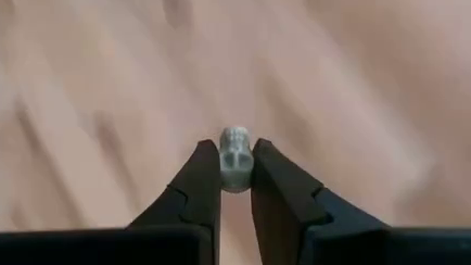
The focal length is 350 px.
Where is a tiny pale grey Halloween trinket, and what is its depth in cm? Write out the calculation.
Position in the image: (233, 150)
Edges: (233, 128), (239, 193)
Span in pixels = √((239 - 233)² + (193 - 128)²) = 65 px
Real span ≈ 1.9 cm
Depth = focal length · real span / span in pixels = 350 · 1.9 / 65 = 10.2 cm
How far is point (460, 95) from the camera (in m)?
0.212
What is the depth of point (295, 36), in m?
0.243
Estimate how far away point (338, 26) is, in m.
0.236
